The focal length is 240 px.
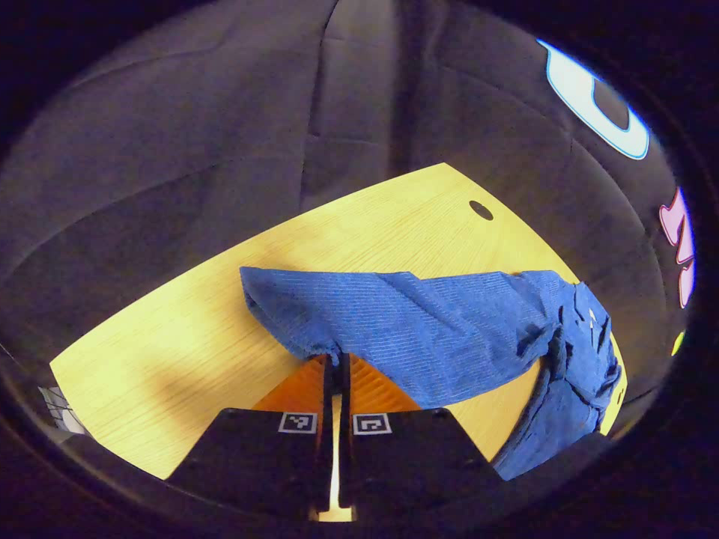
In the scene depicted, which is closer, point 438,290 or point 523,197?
point 438,290

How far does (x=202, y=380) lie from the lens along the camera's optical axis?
124 mm

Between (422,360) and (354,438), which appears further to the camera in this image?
(422,360)

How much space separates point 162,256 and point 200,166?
0.841 feet

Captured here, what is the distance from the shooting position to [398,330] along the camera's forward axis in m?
0.18

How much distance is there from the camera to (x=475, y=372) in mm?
174

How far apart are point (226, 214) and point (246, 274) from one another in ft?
1.36

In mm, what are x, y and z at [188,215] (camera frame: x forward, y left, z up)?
(414, 370, 139)

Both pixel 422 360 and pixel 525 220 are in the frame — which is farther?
pixel 525 220

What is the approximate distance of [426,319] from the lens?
0.20 m

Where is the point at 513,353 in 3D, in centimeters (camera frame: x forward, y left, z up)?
(18.9, -15.7, -9.2)

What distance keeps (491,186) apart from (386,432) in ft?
1.79

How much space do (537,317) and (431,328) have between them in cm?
16.4

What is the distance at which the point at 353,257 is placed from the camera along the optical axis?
0.764 ft

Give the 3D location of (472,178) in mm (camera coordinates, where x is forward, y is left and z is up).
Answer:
(460, -258, 231)

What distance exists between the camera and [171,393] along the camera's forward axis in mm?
108

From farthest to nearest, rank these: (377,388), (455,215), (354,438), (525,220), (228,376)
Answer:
1. (525,220)
2. (455,215)
3. (228,376)
4. (377,388)
5. (354,438)

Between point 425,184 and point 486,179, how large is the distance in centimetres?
18.8

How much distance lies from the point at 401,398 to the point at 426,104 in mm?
573

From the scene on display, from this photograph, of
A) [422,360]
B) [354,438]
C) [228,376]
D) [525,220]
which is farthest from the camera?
[525,220]

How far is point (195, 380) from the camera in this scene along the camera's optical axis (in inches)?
4.80

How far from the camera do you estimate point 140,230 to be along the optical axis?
0.34 m

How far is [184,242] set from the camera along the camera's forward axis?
44.7 cm
